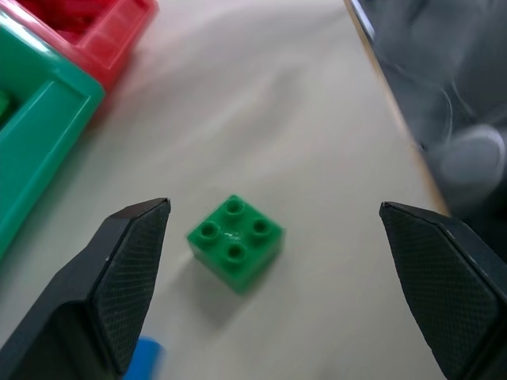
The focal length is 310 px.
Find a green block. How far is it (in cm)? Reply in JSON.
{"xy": [235, 241], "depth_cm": 13.9}
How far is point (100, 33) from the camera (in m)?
0.218
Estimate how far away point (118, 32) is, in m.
0.232
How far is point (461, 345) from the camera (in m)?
0.064
